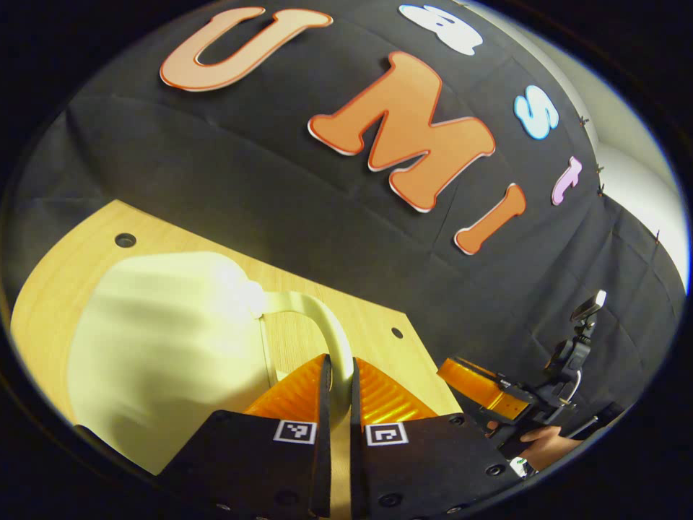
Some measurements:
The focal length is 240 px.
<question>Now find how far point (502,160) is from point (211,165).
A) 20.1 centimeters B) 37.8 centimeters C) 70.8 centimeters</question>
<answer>C</answer>
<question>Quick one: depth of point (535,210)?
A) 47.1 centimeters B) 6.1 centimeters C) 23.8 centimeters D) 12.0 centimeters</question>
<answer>A</answer>
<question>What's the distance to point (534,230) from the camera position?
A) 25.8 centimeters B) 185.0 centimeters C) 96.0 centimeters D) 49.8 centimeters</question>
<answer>D</answer>
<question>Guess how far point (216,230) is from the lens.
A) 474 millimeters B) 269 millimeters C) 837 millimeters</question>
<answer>A</answer>
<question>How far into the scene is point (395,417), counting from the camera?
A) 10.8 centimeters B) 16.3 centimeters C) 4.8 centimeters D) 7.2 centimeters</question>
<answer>D</answer>
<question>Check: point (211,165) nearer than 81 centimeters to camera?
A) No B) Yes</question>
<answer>B</answer>
